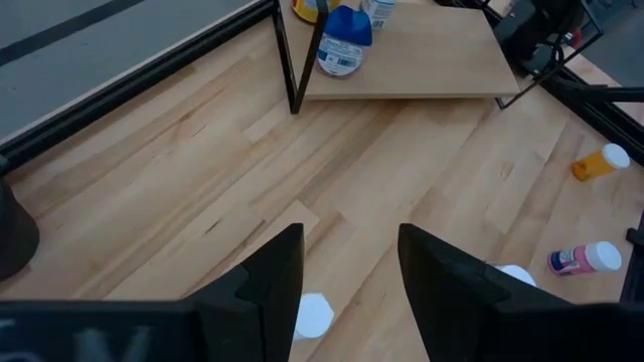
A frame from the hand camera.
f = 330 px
What's the orange bottle at pixel (599, 162)'s width? Answer in centimetres.
Answer: 4.0 cm
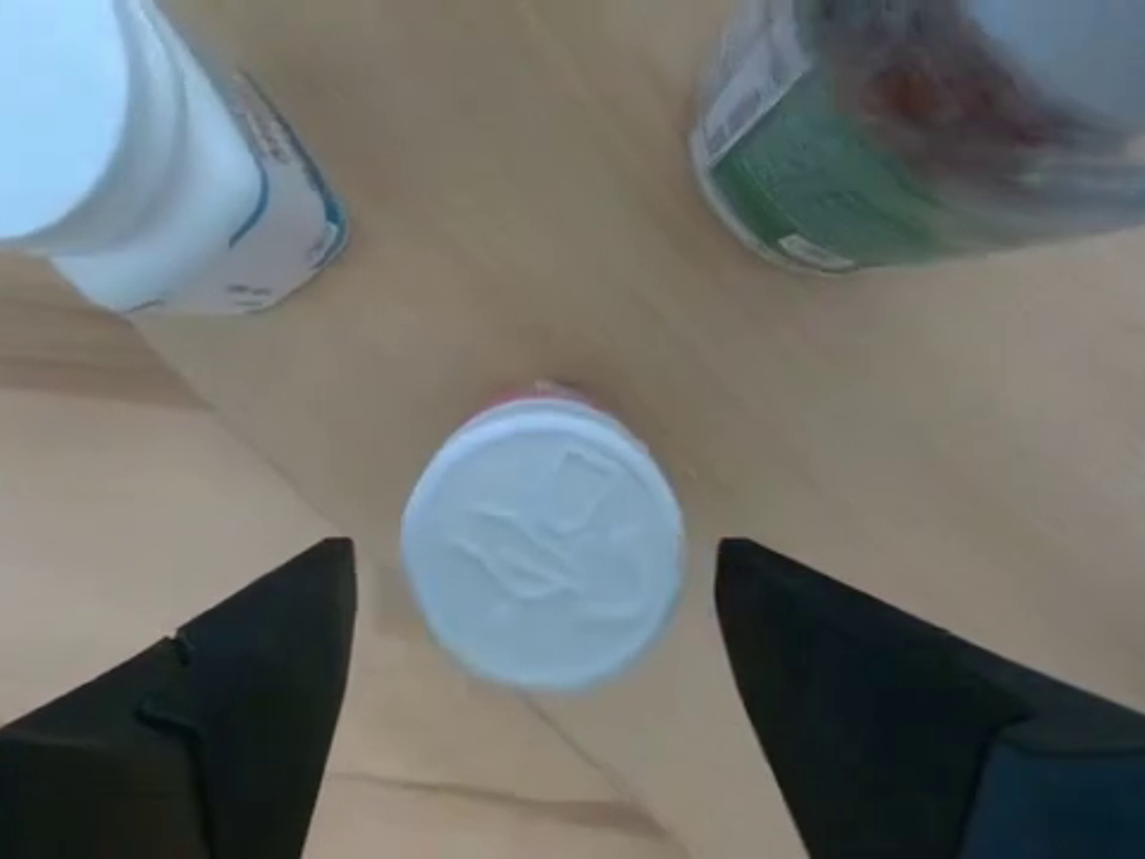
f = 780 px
What's the white-capped bottle at pixel (542, 542)'s width? Answer in centimetres.
Answer: 3.8 cm
